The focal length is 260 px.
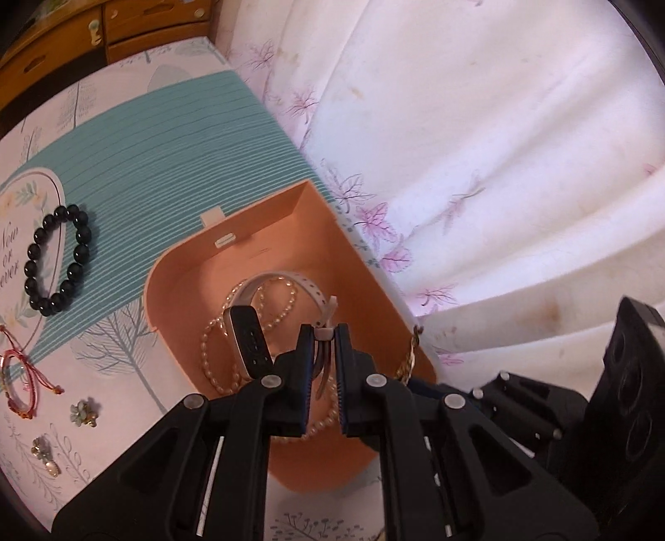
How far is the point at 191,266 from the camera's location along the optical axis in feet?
0.526

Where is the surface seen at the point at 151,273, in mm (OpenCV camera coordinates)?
(-94, 6, 114)

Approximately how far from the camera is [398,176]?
32.7 centimetres

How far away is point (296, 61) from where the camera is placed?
0.331 meters

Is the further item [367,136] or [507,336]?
[367,136]

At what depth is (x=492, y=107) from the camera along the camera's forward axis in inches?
7.01

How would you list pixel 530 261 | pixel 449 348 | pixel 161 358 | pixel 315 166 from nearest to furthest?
pixel 161 358
pixel 530 261
pixel 449 348
pixel 315 166

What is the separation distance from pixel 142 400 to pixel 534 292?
1.074 ft

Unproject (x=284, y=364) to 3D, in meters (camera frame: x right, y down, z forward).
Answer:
(-0.015, 0.039, 0.090)

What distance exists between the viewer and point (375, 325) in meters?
0.190

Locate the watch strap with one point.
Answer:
(305, 284)

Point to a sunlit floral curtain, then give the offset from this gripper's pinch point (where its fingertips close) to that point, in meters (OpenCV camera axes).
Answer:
(478, 125), offset (0.159, -0.177, 0.072)

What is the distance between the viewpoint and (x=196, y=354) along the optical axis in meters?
0.149

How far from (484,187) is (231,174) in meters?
0.236

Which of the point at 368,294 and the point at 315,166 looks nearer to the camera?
the point at 368,294

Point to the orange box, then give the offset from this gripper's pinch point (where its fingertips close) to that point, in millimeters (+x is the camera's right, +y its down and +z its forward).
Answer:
(257,232), offset (-53, -57, 63)

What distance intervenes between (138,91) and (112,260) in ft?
0.721

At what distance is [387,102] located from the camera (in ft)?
0.789

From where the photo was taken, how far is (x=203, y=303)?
16.3 cm

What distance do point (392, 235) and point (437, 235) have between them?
0.473 ft
